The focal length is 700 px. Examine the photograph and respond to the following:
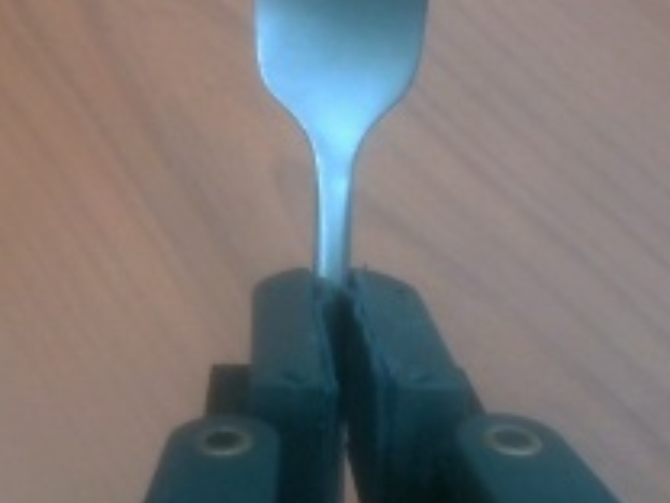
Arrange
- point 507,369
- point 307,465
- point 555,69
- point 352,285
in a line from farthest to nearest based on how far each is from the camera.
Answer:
point 555,69
point 507,369
point 352,285
point 307,465

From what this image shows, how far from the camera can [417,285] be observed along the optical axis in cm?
17.1

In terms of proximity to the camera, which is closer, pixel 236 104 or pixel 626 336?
pixel 626 336

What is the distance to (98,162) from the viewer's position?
0.19 m

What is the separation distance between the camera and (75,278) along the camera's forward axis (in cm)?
18.1

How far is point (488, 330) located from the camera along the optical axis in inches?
6.53

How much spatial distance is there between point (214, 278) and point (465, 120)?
76mm

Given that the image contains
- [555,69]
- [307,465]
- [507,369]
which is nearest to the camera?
[307,465]

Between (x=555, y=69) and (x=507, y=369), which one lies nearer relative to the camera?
(x=507, y=369)

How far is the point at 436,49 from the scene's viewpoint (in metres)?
0.19

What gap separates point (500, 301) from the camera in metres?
0.17

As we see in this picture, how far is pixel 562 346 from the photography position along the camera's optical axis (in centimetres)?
16.4

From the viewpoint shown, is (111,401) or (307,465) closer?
(307,465)

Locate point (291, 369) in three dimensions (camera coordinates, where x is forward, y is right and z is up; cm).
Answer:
(7.8, -0.5, -1.3)

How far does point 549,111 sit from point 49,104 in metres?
0.14

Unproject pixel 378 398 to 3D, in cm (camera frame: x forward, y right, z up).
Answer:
(7.7, 0.5, -1.6)

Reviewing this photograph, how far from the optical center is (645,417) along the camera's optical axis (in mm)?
157

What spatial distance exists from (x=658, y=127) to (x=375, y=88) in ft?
0.34

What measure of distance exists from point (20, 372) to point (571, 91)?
0.16 metres

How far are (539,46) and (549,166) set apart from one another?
34 millimetres

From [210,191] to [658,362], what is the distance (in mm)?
114

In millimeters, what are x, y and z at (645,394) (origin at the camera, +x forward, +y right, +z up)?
(159, 67, -31)

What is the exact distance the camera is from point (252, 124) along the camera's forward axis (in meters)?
0.19
